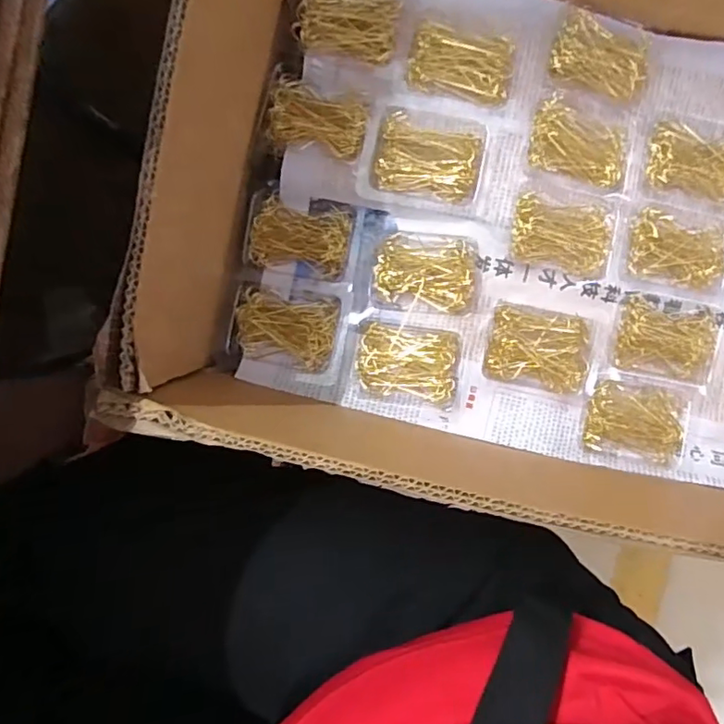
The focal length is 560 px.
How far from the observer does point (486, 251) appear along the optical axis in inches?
16.00

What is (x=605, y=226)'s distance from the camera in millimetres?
387

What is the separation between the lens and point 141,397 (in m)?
0.275

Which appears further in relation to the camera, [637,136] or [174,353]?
[637,136]

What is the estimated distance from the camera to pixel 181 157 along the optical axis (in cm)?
28.3

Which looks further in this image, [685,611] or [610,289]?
[685,611]

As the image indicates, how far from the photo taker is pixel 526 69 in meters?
0.401

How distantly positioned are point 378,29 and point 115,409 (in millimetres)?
304

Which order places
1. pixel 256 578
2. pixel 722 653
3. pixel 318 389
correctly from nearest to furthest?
pixel 256 578 < pixel 318 389 < pixel 722 653

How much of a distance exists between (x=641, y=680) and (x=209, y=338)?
343 millimetres

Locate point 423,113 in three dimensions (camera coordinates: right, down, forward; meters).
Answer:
(0.045, -0.181, 0.406)

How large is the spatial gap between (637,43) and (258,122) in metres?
0.279

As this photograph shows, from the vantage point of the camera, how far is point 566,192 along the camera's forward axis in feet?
1.318

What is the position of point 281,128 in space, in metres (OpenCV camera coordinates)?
(-0.056, -0.168, 0.409)

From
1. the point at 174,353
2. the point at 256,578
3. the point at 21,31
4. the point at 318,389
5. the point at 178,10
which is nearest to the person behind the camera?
the point at 21,31

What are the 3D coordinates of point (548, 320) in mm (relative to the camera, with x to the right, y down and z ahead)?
(135, -30, 393)

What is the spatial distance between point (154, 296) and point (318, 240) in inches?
6.45

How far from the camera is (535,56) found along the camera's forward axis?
1.316 feet

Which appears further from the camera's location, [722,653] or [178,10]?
[722,653]

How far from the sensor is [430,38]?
38.6 centimetres

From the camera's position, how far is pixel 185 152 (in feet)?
0.936

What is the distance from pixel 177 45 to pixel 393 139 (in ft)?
0.564

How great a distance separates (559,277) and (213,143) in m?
0.250
